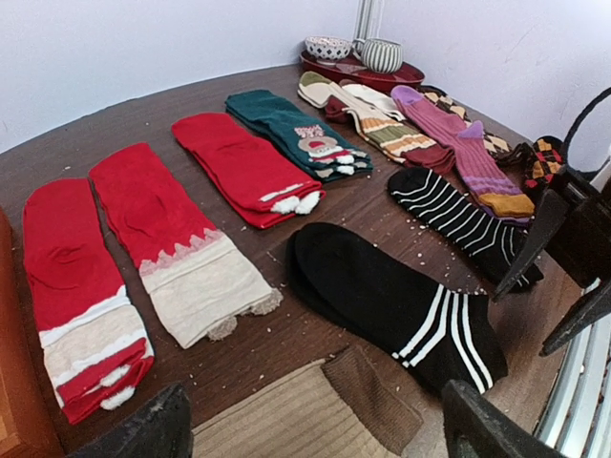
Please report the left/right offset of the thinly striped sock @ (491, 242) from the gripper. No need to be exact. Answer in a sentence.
That's 18 cm to the right.

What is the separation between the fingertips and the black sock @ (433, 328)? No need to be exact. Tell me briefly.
Roughly 15 cm.

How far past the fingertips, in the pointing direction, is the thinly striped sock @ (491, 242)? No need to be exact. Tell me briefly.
Looks like 20 cm.

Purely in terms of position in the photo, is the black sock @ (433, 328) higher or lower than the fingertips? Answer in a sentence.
In the photo, the black sock @ (433, 328) appears higher than the fingertips.

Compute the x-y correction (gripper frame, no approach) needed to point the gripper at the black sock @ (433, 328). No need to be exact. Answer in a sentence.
Go 9 cm to the right and 7 cm down.

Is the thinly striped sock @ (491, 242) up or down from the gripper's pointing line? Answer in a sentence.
Shift down.

